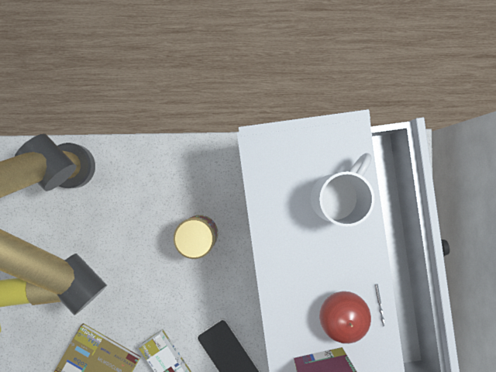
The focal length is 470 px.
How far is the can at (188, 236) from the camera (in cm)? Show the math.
True span: about 7.7 cm
Endpoints: (173, 236), (217, 236)
Apparent span = 217 - 173 = 44 px
Distance = focal length * true span / apparent span = 470 * 7.7 / 44 = 82.2 cm
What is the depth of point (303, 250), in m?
0.68
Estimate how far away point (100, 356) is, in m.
0.93
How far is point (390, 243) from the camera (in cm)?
80.0
